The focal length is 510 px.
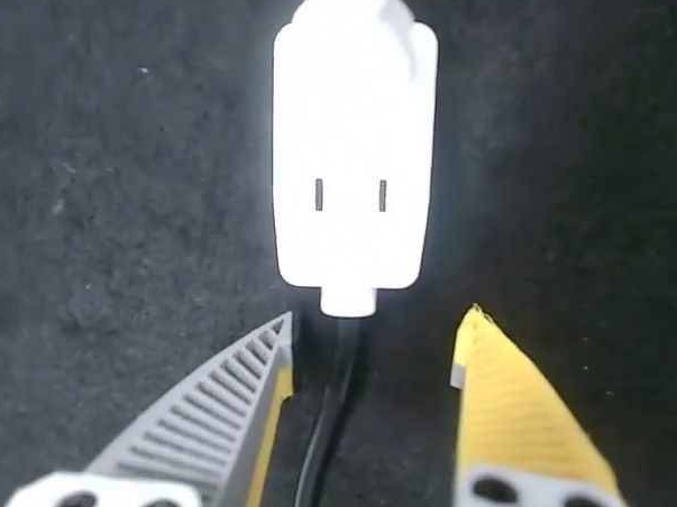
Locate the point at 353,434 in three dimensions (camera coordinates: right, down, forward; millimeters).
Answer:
(4, 44, 124)

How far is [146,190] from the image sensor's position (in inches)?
4.50

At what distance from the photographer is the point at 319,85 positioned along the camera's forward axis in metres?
0.09

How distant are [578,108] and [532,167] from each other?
0.047 feet

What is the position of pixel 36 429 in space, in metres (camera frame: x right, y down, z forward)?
(-0.077, 0.045, 0.129)

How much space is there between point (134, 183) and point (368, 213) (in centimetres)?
5.7

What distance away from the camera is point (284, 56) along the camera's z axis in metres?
0.09

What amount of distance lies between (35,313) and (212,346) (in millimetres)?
44

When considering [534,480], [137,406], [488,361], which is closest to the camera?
[534,480]

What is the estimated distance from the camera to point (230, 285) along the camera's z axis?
118 millimetres

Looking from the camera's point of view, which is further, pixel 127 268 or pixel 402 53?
pixel 127 268

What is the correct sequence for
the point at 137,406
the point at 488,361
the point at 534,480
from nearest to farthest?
the point at 534,480, the point at 488,361, the point at 137,406

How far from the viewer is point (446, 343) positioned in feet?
0.39

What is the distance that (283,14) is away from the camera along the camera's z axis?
0.344 ft

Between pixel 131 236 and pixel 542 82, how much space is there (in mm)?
95

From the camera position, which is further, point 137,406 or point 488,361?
point 137,406

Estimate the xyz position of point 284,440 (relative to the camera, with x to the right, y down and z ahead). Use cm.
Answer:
(-1.3, 4.6, 12.6)

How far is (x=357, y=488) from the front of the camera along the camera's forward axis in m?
0.13

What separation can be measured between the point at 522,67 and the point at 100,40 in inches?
3.48

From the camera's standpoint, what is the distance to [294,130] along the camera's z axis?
3.48 inches

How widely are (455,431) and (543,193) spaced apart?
5.8cm

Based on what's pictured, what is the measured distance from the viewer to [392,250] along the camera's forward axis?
95 mm

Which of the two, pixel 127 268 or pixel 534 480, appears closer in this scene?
pixel 534 480
